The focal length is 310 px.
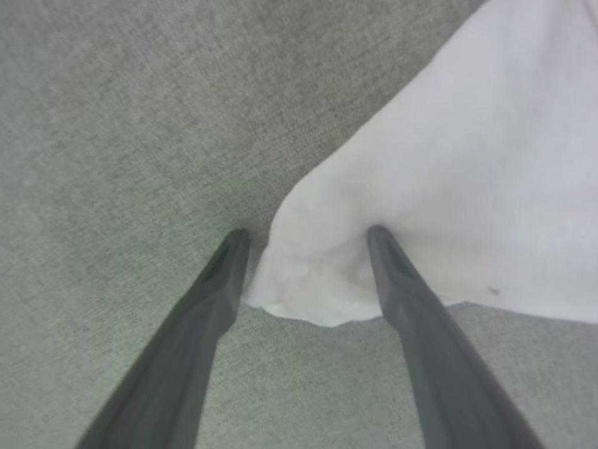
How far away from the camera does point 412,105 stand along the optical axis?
7.9 cm

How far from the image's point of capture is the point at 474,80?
0.075 metres

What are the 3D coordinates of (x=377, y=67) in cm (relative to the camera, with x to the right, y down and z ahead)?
(2.1, -4.2, 7.8)

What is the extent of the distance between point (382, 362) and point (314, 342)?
0.086 ft

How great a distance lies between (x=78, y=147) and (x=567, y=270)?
0.160m

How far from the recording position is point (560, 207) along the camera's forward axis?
0.083 metres

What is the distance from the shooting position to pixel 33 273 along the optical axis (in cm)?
11.8

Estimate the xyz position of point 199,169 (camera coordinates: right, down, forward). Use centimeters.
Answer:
(-3.0, -1.7, 9.4)

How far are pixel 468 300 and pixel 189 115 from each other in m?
0.105

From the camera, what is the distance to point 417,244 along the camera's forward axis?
0.307 feet

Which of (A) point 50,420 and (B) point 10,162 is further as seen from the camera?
(A) point 50,420

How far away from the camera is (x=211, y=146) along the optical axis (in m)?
0.091

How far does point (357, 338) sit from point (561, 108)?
9.4 centimetres

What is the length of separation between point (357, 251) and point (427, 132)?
4.1 cm

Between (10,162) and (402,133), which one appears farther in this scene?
(10,162)

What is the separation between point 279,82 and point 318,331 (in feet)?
0.269

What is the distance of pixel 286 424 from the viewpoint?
0.419ft

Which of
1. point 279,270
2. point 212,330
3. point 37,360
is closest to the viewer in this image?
point 212,330

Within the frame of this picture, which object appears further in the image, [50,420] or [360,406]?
[50,420]

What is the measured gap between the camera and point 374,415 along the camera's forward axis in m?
0.120

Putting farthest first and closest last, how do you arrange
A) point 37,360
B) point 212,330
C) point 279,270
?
point 37,360 > point 279,270 > point 212,330

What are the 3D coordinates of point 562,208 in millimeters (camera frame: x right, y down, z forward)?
(78, -5, 83)

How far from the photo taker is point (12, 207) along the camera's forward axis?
109 millimetres
